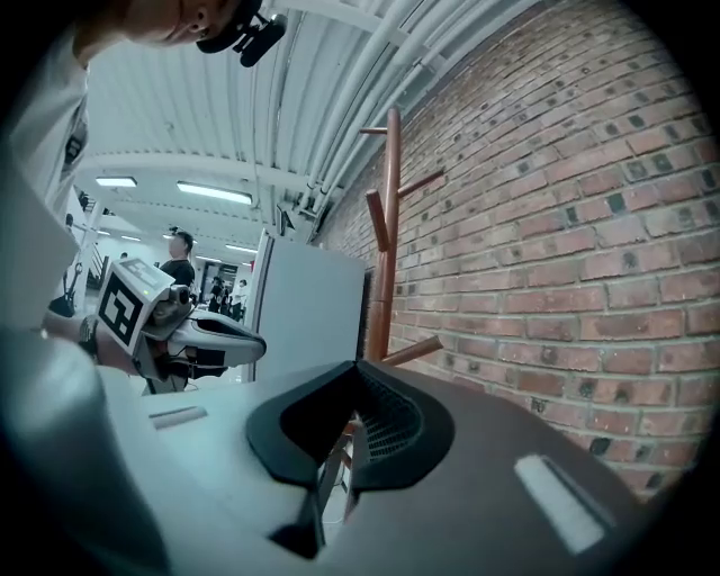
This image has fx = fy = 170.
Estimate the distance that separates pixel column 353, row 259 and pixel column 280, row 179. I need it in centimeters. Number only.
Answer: 204.5
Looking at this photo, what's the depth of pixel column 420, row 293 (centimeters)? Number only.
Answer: 61.4
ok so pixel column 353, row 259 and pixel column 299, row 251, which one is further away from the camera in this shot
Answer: pixel column 353, row 259
